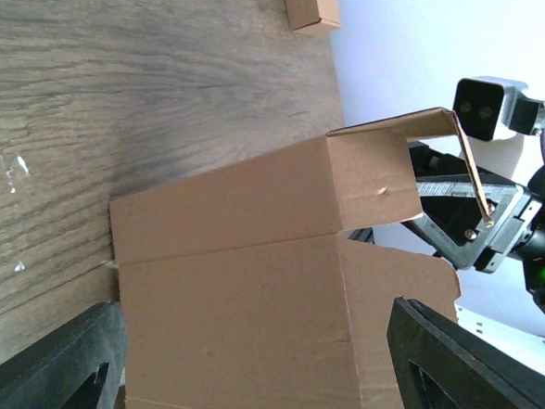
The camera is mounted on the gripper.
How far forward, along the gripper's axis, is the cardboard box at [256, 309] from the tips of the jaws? around 77 mm
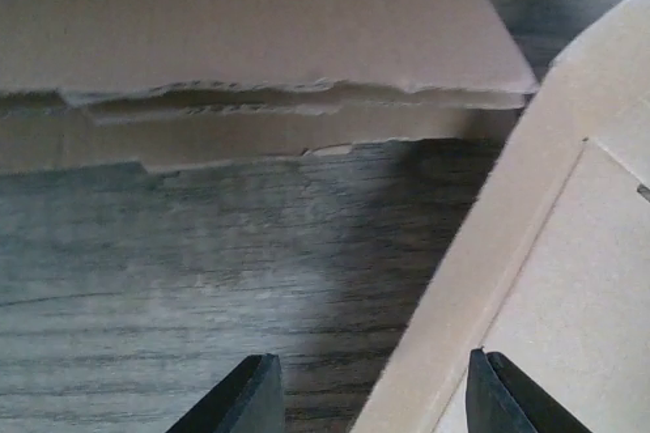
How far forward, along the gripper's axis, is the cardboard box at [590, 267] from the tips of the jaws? around 92 mm
